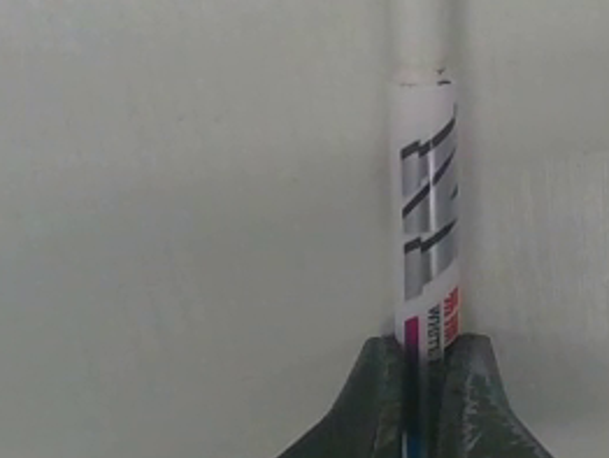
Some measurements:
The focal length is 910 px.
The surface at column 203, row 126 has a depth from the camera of 13.2 cm.
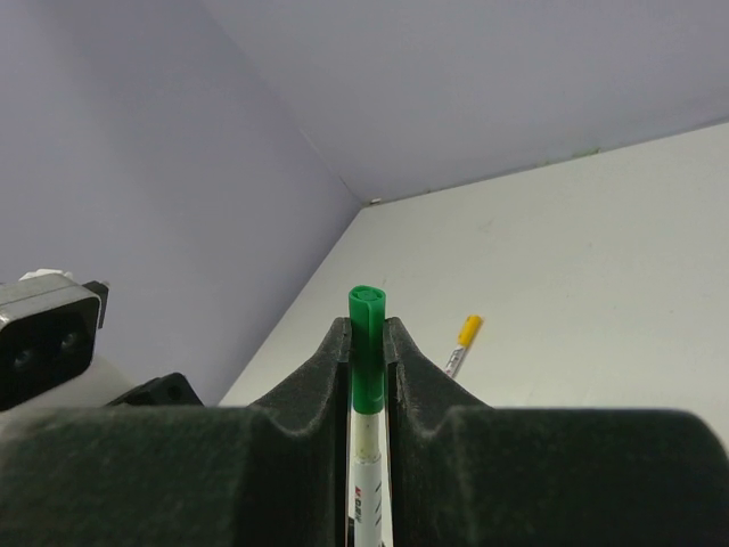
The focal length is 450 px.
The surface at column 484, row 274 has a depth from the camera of 55.9 cm.
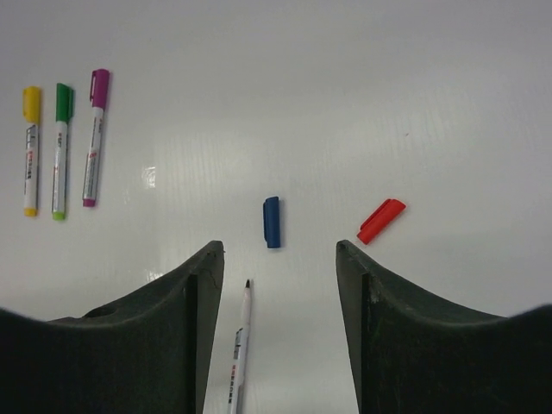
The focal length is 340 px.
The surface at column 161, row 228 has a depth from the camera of 30.8 cm.
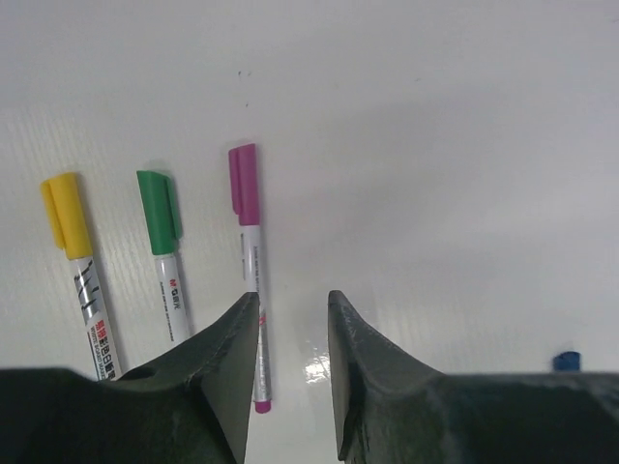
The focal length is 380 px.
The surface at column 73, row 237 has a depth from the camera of 17.8 cm.
